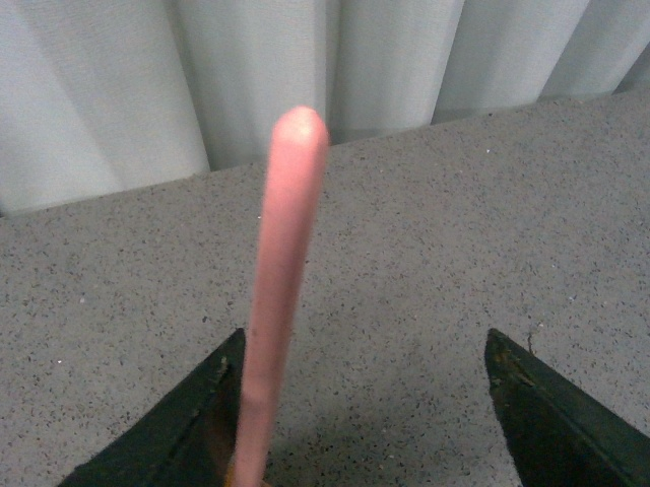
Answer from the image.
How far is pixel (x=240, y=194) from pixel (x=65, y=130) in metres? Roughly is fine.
~0.13 meters.
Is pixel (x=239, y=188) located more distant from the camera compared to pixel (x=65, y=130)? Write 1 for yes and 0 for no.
1
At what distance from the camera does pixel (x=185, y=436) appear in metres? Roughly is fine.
~0.07 meters.
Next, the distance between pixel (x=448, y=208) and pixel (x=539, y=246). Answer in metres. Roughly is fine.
~0.07 meters.
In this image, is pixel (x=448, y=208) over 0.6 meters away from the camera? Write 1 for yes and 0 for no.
0
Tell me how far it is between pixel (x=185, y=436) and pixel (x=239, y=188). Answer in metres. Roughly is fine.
~0.29 meters.
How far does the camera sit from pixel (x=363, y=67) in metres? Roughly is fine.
~0.37 meters.
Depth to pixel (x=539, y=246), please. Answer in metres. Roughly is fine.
~0.31 meters.
